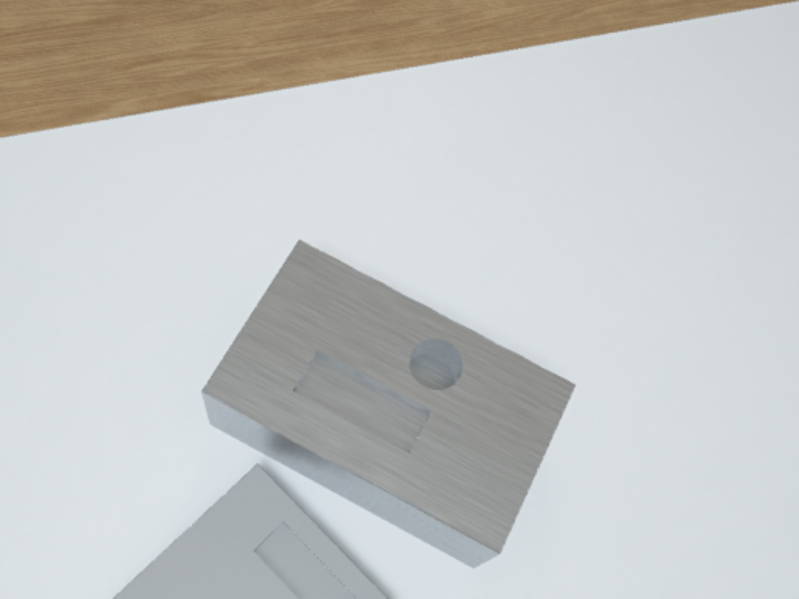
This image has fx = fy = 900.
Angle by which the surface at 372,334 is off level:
0 deg
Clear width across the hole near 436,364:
25 mm
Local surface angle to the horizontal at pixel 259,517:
0 deg
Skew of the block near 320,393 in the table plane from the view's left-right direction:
27 deg
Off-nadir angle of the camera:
24 deg
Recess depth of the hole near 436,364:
21 mm
